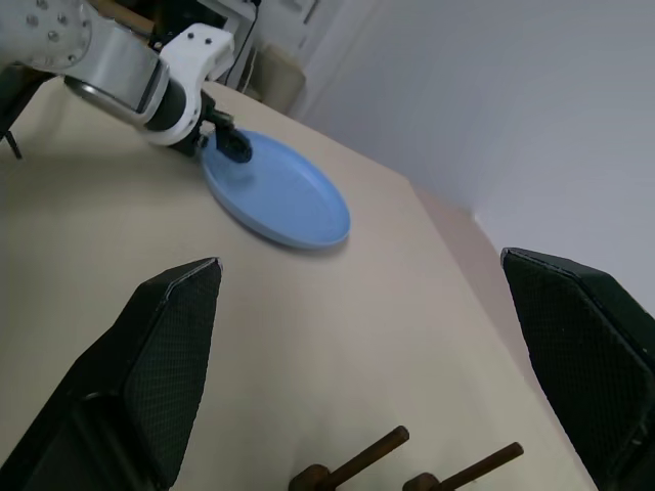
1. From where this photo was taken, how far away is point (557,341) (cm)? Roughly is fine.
8 centimeters
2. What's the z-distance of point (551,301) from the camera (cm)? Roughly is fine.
8 centimeters
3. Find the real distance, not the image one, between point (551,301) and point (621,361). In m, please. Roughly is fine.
0.02 meters
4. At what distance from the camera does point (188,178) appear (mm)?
400 millimeters
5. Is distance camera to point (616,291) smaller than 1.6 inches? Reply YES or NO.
NO
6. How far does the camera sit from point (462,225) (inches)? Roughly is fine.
31 inches
